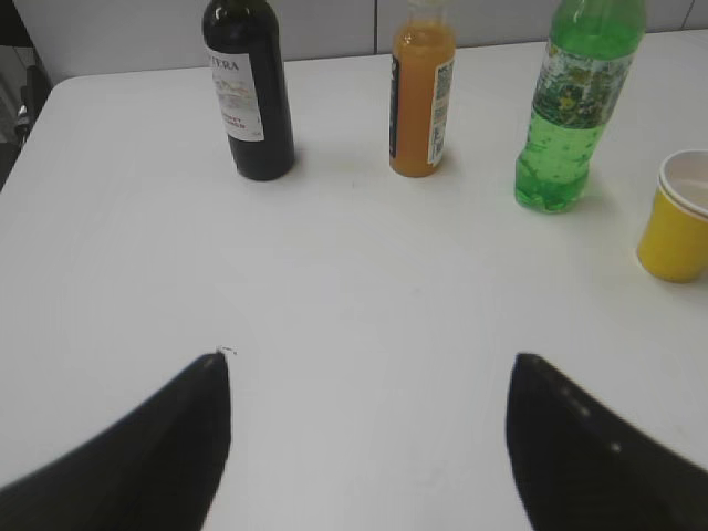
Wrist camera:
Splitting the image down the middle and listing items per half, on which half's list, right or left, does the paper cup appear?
right
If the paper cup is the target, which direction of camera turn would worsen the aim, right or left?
left
